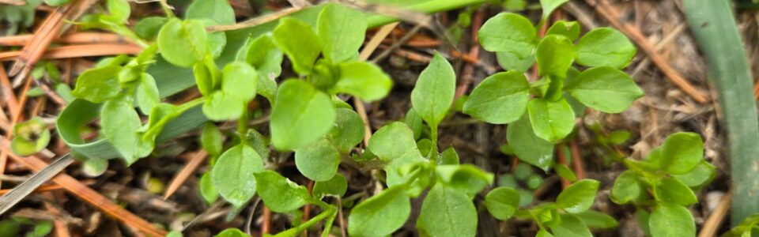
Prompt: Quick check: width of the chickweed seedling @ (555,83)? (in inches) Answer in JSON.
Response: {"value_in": 1.0}

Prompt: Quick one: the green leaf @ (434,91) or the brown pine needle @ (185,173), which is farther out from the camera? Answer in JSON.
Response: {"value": "brown pine needle"}

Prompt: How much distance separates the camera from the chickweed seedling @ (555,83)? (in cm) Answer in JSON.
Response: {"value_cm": 13.9}

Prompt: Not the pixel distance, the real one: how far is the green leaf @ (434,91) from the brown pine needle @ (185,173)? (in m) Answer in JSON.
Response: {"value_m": 0.048}

